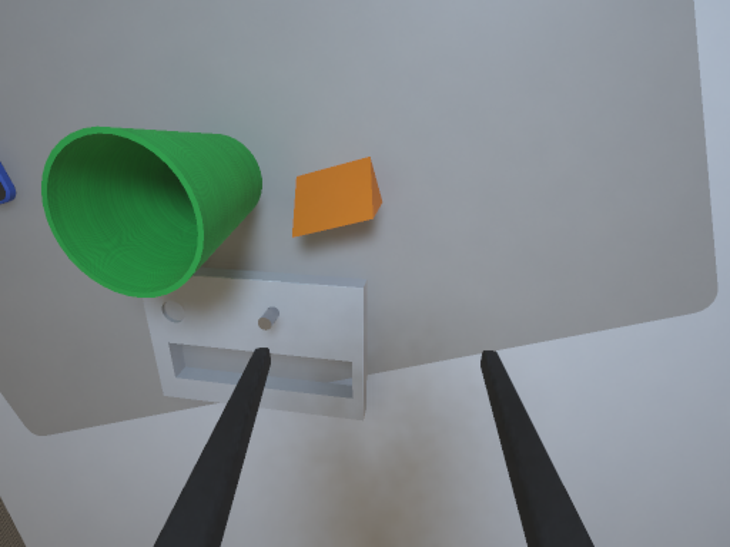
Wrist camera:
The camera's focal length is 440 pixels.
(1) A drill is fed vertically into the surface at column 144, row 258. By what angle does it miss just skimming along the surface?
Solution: approx. 7 deg
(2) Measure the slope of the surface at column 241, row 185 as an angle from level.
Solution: approx. 83 deg
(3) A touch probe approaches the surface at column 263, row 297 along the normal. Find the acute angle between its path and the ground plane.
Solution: approx. 90 deg
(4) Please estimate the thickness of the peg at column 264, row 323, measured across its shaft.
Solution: approx. 1 centimeter
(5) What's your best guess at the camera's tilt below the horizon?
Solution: approx. 65 deg
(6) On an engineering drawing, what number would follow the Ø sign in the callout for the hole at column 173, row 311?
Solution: approx. 2 centimeters
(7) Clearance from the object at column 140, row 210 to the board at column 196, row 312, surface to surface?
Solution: approx. 4 centimeters
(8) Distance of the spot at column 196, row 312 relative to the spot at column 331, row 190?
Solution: approx. 15 centimeters
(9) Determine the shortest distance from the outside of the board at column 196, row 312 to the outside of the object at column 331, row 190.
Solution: approx. 4 centimeters
